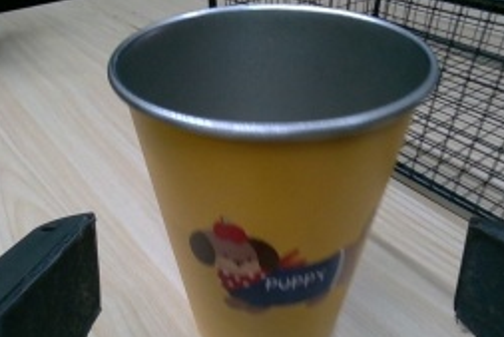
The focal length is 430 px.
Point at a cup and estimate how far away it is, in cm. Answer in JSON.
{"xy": [271, 192], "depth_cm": 10.1}
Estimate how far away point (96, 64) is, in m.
0.40
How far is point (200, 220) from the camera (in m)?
0.12
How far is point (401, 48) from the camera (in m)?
0.13
